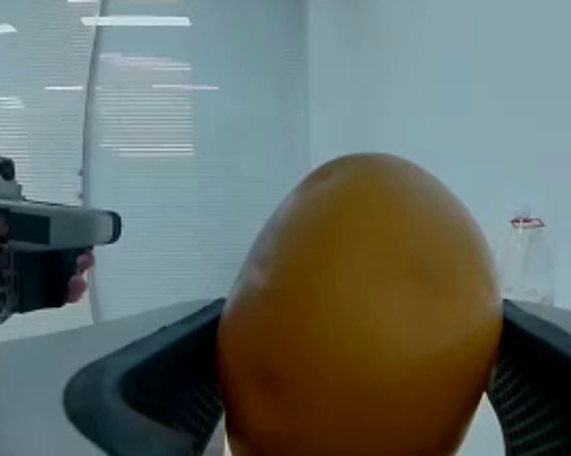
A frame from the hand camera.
What is the direct line distance between the spot at pixel [510, 111] and the spot at pixel [181, 151], in meters? Tell me briefly. -> Roughly 1.48 m.
Report the depth value at the spot at pixel [319, 113]. (in meters) Answer in a sentence. -> That's 1.61 m.
What is the distance between the camera and the spot at pixel [510, 111], in meters? Tell me briefly. -> Close to 0.55 m.
Camera-to-spot at pixel [181, 151] range, in meters? Tell me briefly. -> 1.61 m from the camera.
